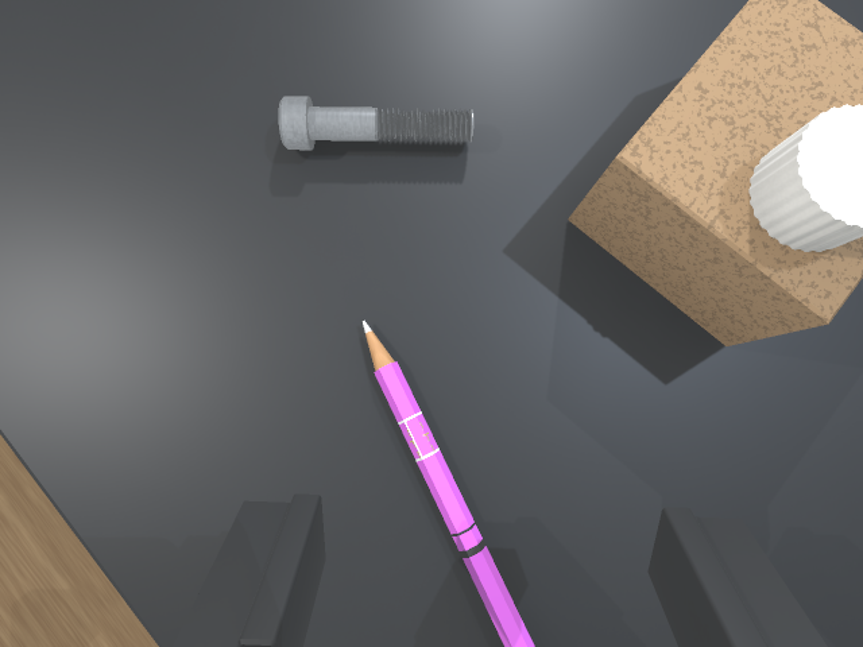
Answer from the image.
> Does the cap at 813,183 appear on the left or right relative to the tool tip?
right
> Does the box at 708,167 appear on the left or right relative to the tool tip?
right
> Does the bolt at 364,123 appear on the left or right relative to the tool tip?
left
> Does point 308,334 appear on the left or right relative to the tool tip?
left
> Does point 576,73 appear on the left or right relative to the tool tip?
right
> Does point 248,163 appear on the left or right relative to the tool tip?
left
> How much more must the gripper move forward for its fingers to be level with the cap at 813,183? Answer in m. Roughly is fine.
roughly 0.04 meters
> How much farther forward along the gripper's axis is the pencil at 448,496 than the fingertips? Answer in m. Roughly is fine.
roughly 0.04 meters
